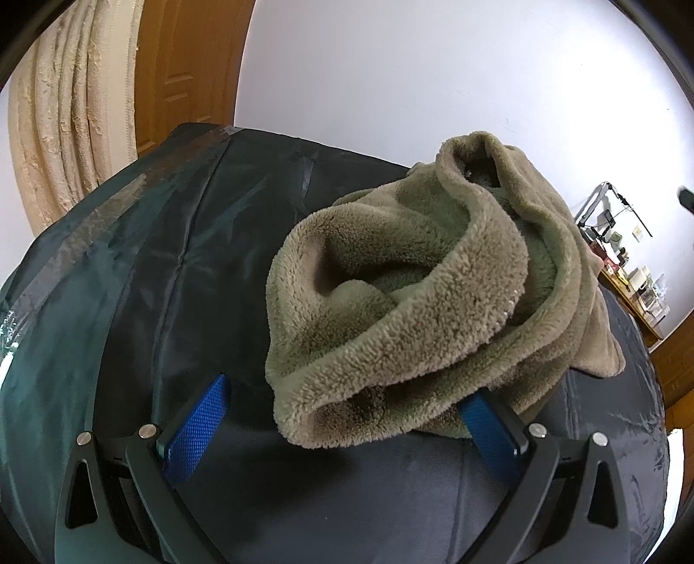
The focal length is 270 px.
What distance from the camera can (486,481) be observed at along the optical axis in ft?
0.398

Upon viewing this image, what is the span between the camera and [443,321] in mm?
80

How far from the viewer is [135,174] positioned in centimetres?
22.9

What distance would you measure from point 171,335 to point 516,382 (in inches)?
8.01

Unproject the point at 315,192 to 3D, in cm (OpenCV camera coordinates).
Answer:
(-3.1, -10.9, 27.1)

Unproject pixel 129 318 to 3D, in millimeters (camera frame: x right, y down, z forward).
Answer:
(-143, 17, 132)

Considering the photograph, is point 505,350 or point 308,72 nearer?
point 505,350

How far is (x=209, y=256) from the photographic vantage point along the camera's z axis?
185mm

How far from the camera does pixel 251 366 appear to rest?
0.147 m

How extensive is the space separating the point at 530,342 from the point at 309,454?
0.119 metres

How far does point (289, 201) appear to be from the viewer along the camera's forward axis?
248mm

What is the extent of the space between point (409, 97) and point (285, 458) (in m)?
1.577

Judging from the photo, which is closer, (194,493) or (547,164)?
(194,493)

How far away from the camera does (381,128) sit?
129.9 cm

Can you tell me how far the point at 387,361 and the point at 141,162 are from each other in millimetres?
395

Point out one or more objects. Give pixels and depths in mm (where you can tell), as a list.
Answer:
- fleece garment (417, 295)
- dark cover (143, 304): 143 mm

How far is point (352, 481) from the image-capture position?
0.382 feet

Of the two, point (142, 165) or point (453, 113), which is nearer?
point (142, 165)
